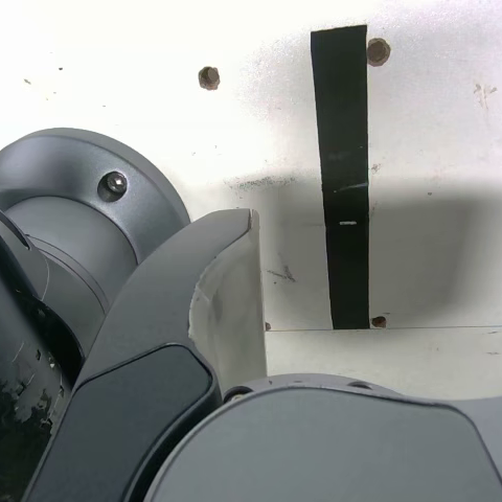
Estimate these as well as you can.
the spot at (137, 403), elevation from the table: 13.0 centimeters
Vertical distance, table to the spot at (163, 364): 12.3 centimeters
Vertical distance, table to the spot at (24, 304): 8.4 centimeters
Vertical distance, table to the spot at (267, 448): 13.8 centimeters
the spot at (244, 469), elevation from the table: 14.1 centimeters
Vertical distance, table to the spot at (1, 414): 10.9 centimeters
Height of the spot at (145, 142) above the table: 0.0 centimeters
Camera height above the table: 16.8 centimeters
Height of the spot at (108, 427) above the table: 13.4 centimeters
